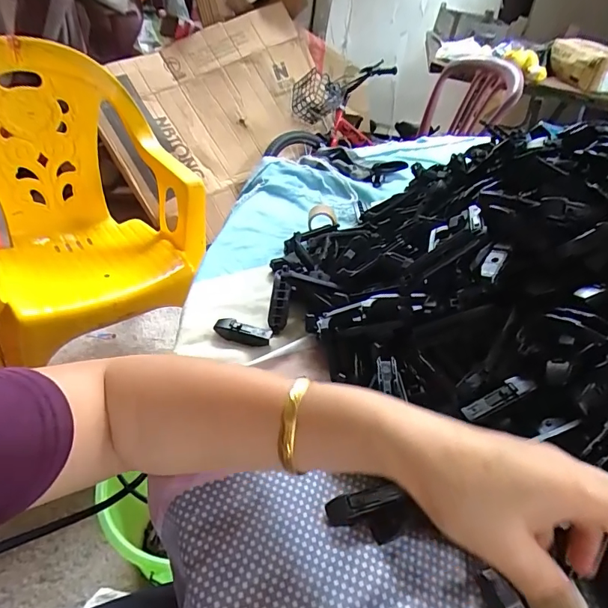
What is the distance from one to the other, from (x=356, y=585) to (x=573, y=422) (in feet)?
0.548

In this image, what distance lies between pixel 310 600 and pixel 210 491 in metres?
0.089

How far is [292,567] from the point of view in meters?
0.271

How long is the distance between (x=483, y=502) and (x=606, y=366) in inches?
6.61

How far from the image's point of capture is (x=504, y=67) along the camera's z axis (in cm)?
149.8

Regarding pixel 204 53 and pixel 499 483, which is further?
pixel 204 53

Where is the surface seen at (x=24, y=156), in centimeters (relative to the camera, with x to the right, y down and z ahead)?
(-77.2, -40.8, 124.8)

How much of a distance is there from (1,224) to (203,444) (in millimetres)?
1895

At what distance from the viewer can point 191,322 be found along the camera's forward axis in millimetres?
426

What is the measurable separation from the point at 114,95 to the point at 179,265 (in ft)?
1.796

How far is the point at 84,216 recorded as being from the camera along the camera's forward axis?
4.458ft

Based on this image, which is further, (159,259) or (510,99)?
(510,99)

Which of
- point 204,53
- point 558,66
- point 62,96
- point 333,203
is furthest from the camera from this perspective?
point 204,53

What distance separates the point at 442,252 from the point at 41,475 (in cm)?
31.1

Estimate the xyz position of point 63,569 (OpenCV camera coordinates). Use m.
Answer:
(-0.515, 0.568, 0.968)

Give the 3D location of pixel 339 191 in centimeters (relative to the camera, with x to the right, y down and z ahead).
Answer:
(5.3, -16.7, 67.1)

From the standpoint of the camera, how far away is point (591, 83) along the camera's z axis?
5.897 ft

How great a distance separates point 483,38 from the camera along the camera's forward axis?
84.56 inches

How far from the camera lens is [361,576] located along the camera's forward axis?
0.270m

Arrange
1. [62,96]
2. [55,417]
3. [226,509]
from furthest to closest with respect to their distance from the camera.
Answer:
[62,96] → [226,509] → [55,417]

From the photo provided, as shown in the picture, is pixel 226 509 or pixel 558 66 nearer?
pixel 226 509

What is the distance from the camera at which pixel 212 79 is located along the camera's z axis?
2.290 metres

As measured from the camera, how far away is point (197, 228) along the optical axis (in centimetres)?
122.4
